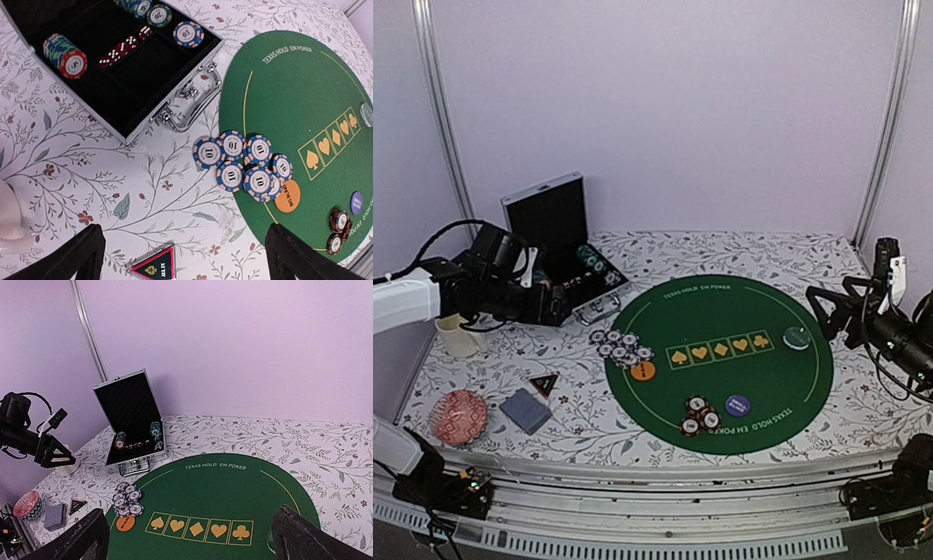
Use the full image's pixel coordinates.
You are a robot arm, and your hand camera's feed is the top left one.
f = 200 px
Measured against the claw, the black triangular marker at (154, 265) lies left.
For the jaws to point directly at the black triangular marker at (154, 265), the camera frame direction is down.
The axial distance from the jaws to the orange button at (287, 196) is 12.7 cm.
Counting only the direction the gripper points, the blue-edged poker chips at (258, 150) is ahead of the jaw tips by 15.8 cm.
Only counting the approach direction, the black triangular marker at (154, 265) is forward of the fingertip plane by 5.3 cm.
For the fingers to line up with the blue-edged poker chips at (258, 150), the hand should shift 9.7 cm right.
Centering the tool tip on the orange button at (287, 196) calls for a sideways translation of 14.6 cm right.
